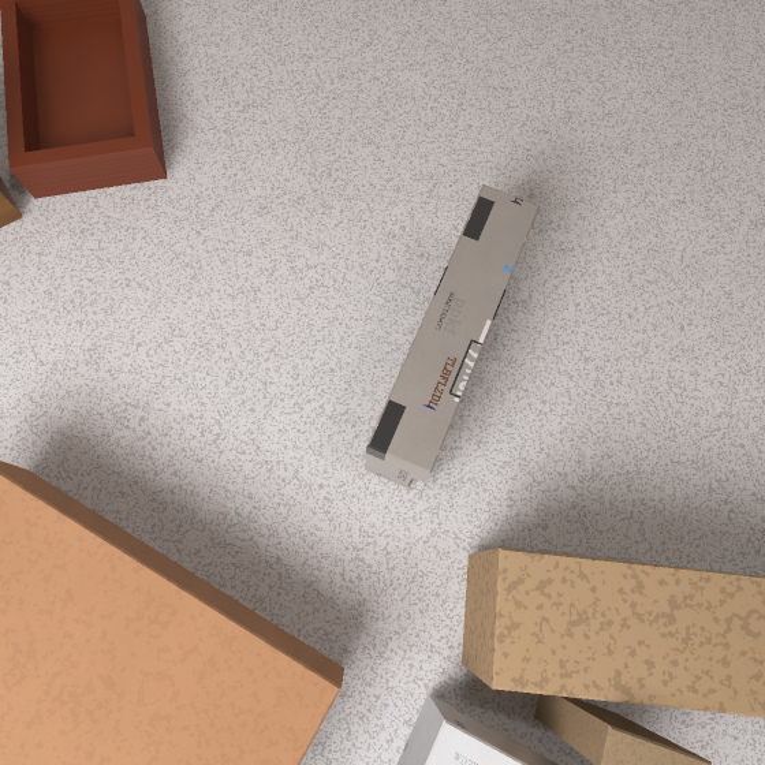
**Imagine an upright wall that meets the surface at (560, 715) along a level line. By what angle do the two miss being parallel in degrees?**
0

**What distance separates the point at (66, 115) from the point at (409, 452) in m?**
0.26

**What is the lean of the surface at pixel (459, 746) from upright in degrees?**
90

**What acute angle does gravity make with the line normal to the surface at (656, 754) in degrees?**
0

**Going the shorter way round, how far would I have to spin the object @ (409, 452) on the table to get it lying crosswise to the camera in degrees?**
67

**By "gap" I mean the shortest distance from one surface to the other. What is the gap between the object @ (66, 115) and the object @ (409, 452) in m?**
0.16

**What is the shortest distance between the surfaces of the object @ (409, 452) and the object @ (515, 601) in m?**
0.04

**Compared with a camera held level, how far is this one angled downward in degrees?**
73

